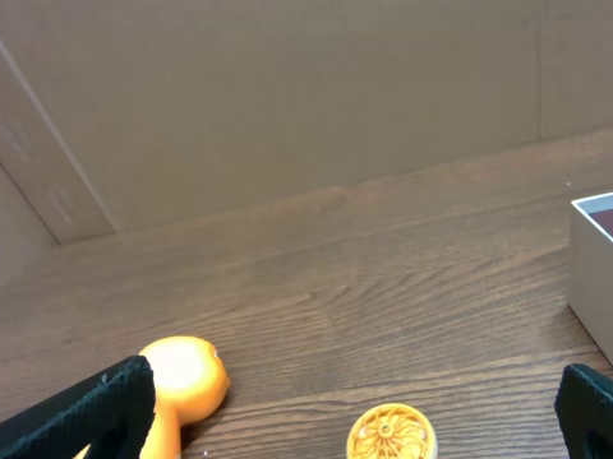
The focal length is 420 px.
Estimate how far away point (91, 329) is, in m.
0.436
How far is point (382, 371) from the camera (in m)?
0.305
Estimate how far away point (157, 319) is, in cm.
42.5
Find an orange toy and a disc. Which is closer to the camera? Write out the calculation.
Orange toy: at (185, 375), depth ≈ 27.9 cm
Disc: at (392, 435), depth ≈ 23.5 cm
Depths: 23.5 < 27.9
Answer: disc
